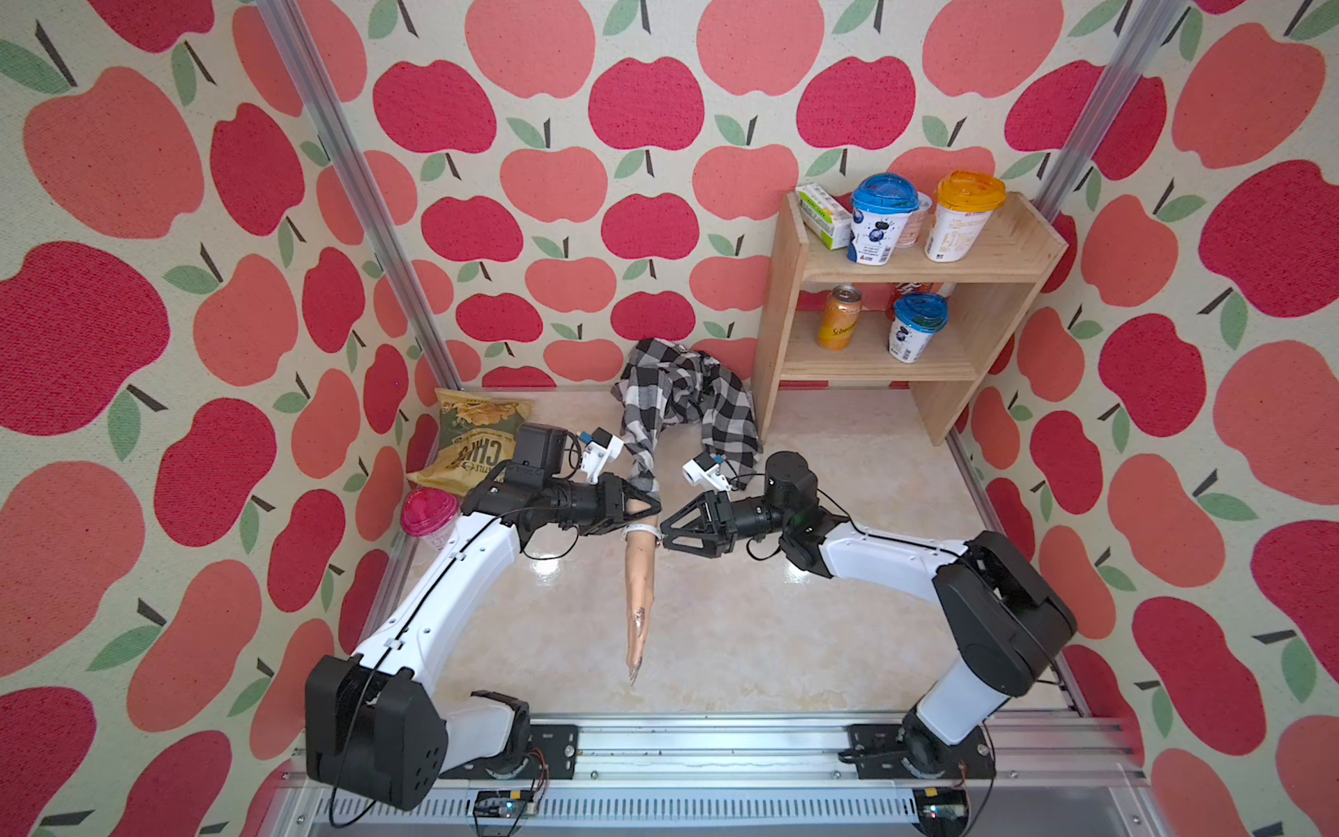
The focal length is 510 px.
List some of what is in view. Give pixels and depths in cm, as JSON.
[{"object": "orange soda can", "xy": [838, 320], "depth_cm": 94.2}, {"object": "pink lid container", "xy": [424, 510], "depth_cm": 90.7}, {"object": "small white pink cup", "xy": [909, 234], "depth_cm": 83.4}, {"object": "wooden two-tier shelf", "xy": [906, 318], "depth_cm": 91.8}, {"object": "green white carton box", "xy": [826, 217], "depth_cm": 83.4}]
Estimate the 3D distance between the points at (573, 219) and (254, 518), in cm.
69.5
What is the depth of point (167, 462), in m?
0.552
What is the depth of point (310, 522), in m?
0.770
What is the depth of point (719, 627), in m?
0.882
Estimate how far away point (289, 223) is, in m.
0.732
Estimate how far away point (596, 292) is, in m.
1.072
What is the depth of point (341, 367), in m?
0.851
